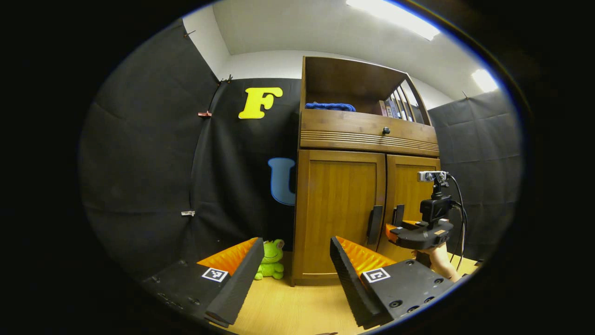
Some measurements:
direct distance the dark knob at (385, 131)–the green frog toy at (271, 260) (centimeters) ... 71.1
distance point (172, 170) to the wooden shoe cabinet at (344, 186) (centimeters) ... 81.7
measured distance the blue cloth at (330, 106) to point (250, 63) (centimeters) ... 116.1
